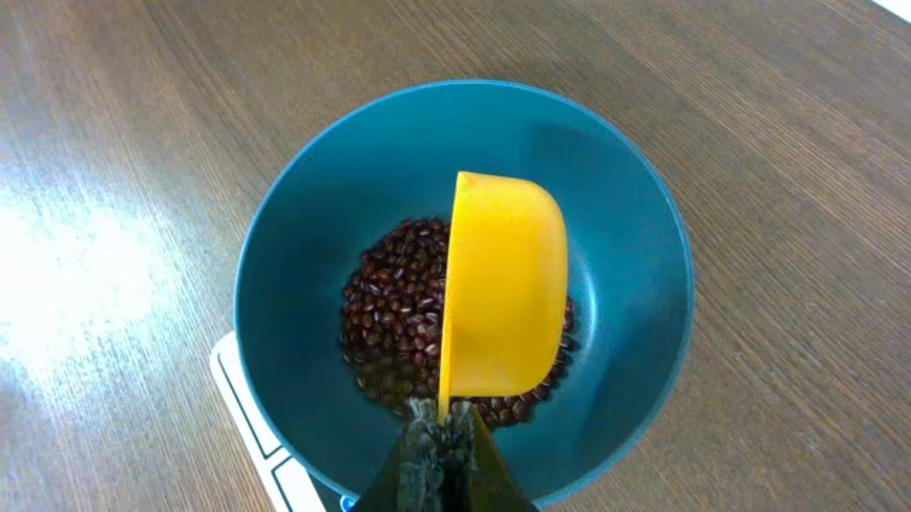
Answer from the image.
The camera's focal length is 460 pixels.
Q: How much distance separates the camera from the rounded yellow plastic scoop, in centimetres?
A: 10.6 cm
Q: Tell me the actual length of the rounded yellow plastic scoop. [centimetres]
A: 5.3 cm
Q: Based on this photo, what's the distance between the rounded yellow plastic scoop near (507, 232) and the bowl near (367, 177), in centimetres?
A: 13.7 cm
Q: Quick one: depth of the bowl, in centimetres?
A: 22.8 cm
